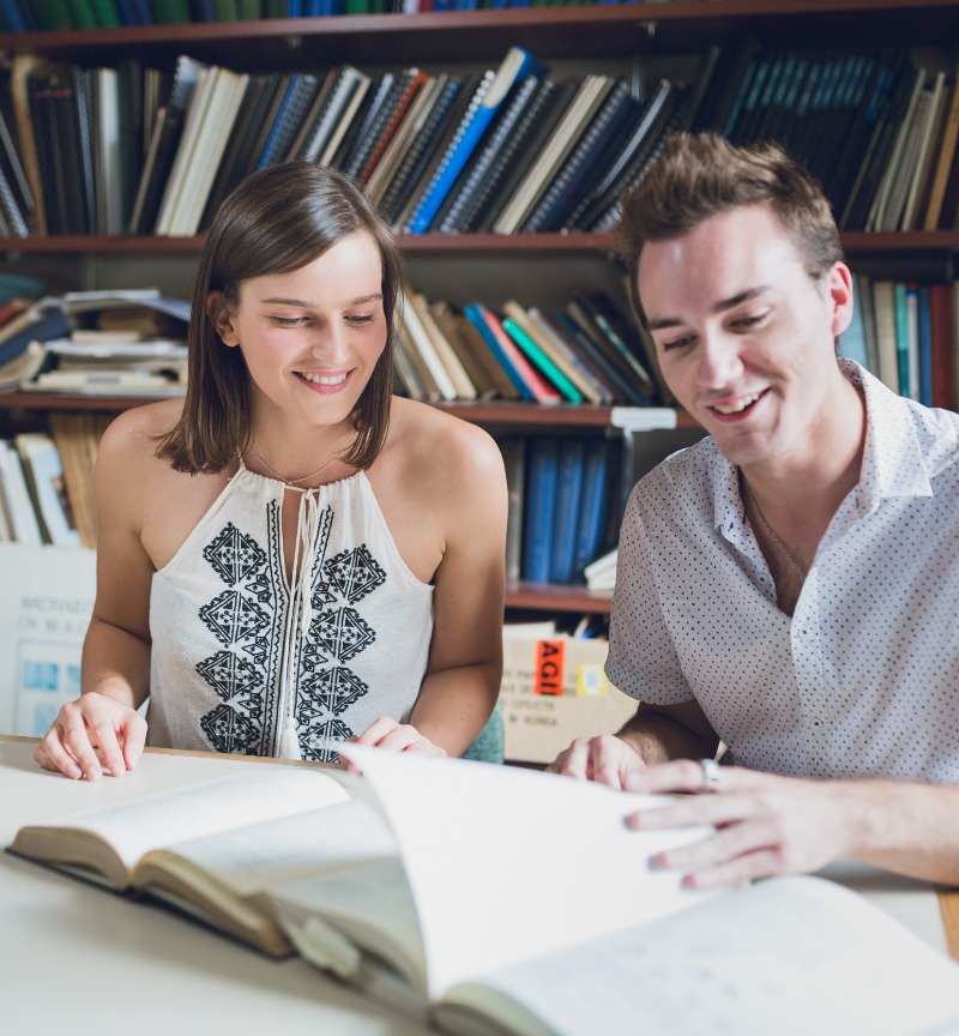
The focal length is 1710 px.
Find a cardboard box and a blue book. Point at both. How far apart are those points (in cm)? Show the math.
Cardboard box: at (556, 696), depth ≈ 234.2 cm
Blue book: at (472, 131), depth ≈ 232.9 cm
Offset across the image ≈ 77.7 cm
Depth offset = 234.2 - 232.9 = 1.3 cm
Straight-line distance = √(offset across the image² + depth offset²) = √(77.7² + 1.3²) = 77.7 cm
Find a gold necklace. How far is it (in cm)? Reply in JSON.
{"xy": [772, 532], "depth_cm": 155.3}
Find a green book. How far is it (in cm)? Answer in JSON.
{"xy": [542, 361], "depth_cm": 237.0}
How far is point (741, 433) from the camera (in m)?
1.472
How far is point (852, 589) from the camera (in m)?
1.482
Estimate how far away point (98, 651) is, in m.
1.748
